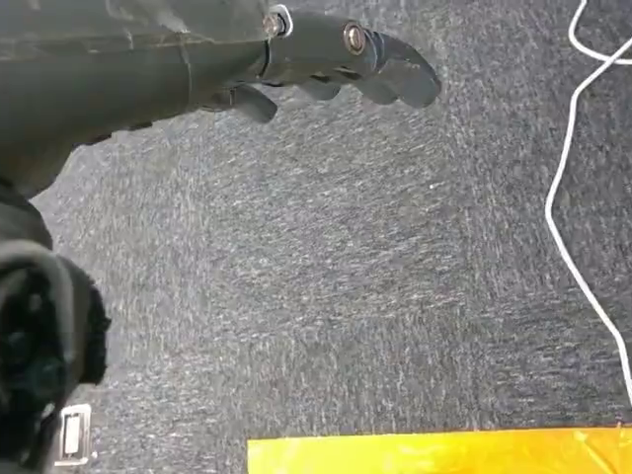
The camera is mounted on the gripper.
The surface at [572, 276] appears at a camera distance of 48.7 centimeters.
The surface at [286, 240] lies at roughly 72.1 centimeters from the camera.
The camera is separated from the surface at [326, 207] by 69.5 centimeters.
Looking through the camera, the surface at [546, 324] is about 49.0 centimeters away.
The surface at [122, 362] appears at a camera distance of 85.1 centimeters.
From the lens, the surface at [113, 195] is about 100.0 centimeters away.
The surface at [368, 342] appears at a camera distance of 60.5 centimeters.
